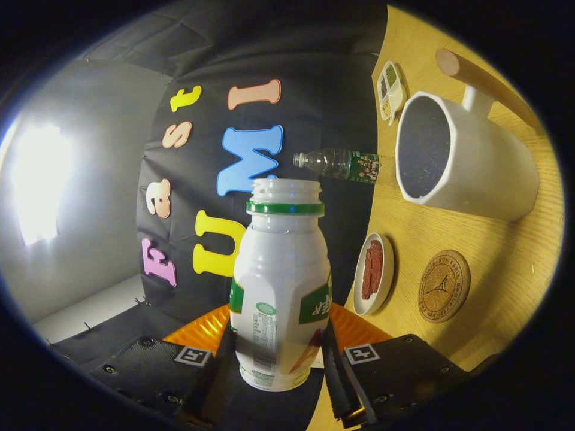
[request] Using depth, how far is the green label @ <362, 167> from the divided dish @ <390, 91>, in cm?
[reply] 29.4
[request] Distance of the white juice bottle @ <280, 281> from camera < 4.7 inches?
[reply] Yes
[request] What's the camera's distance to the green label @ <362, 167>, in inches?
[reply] 12.7
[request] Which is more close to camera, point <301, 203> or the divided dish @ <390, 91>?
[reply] point <301, 203>
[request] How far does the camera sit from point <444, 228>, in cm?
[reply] 18.3
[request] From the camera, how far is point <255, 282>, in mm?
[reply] 82
